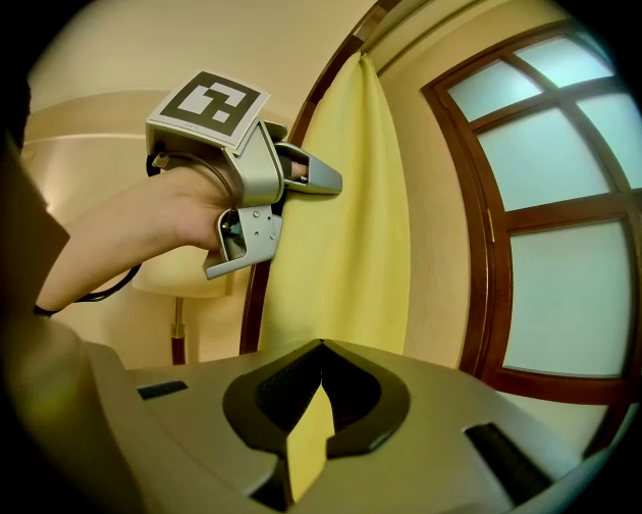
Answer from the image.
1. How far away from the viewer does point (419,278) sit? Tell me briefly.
Approximately 28.3 centimeters.
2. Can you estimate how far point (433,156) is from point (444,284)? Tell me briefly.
Roughly 31.2 centimeters.
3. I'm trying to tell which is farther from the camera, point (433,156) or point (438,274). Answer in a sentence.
Point (433,156) sits farther back.
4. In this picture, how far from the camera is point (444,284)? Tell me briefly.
23.8 centimeters or so.
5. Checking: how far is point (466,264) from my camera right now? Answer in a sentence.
It's 21.5 centimeters away.
